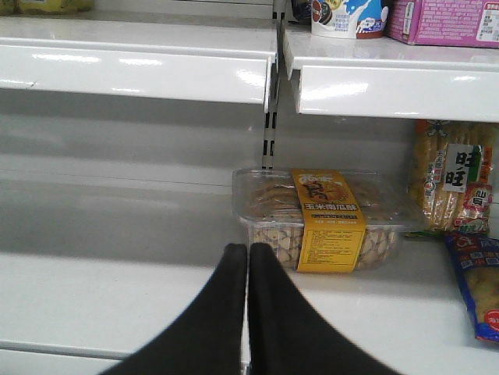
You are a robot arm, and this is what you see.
[request] The snack box located at <266, 203> sideways from the fingers: how far in mm?
[reply] About 27 millimeters to the right, I think.
[request] The yellow label located at <335, 223> sideways from the fingers: how far in mm?
[reply] About 106 millimeters to the right, I think.
[request] Is the yellow label located at <335, 223> still farther away than 650 millimeters along the line the tool tip is pointing?
[reply] no
[request] Looking down the gripper's axis, how far ahead of the tips is the snack box located at <266, 203> in mm?
[reply] 349 millimeters in the pointing direction.
